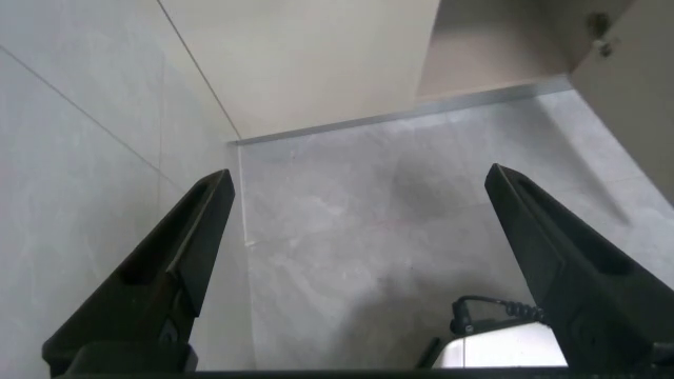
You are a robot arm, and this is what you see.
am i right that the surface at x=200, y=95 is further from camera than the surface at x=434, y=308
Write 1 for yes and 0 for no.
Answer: 0
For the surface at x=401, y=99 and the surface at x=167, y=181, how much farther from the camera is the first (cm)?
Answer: 29.9 cm
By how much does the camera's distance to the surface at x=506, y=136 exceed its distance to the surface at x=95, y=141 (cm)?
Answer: 57.1 cm
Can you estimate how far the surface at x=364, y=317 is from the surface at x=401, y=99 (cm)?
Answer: 48.2 cm
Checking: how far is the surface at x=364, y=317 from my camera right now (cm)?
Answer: 72.9 cm
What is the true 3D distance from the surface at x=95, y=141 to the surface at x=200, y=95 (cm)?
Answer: 31.1 cm
